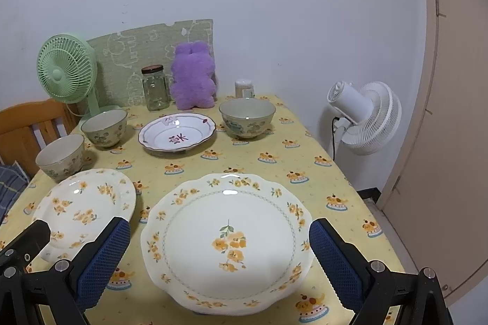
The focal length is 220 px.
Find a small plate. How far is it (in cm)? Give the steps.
Pixel: (177, 136)
Edges: (138, 138), (215, 128)
Apparent size = √((215 - 138)² + (138 - 128)²) = 78 px
Physical size ≈ 17.6 cm
Distance = focal length × physical size / apparent size = 220 × 17.6 / 78 = 49.6 cm
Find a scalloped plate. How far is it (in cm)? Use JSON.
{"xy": [228, 240], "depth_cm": 26.9}
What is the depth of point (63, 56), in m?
0.410
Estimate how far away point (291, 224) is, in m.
0.267
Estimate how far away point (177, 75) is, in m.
0.624
